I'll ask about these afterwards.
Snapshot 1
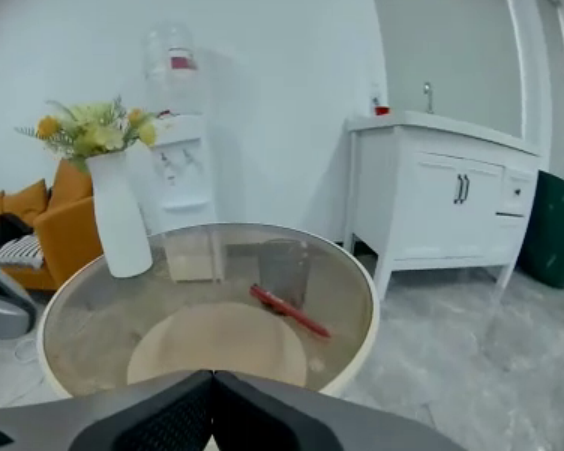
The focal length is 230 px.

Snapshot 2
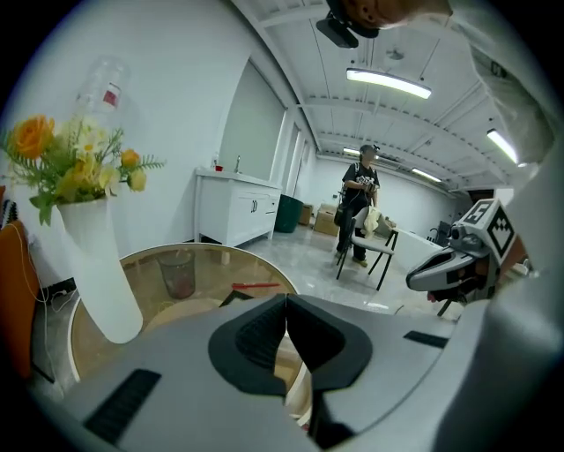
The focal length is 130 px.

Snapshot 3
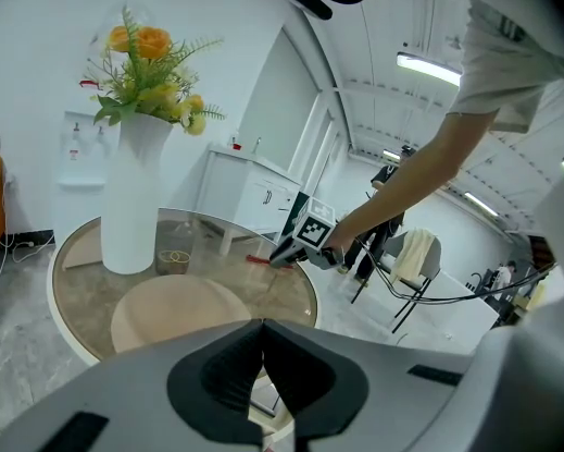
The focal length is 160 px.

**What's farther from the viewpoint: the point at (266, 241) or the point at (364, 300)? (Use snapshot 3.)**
The point at (364, 300)

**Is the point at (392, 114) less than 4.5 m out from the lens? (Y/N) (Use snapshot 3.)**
Y

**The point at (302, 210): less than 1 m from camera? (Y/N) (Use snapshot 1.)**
N

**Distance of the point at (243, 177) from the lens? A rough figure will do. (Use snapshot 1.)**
1.3 m

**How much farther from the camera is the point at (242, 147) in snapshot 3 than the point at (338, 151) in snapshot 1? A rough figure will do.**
0.3 m

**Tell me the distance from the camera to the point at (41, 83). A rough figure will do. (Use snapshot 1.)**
0.9 m

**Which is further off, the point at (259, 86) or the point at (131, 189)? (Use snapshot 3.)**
The point at (259, 86)

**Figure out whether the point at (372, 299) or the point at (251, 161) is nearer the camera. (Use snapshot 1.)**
The point at (372, 299)

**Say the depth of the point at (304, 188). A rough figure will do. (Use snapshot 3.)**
3.7 m

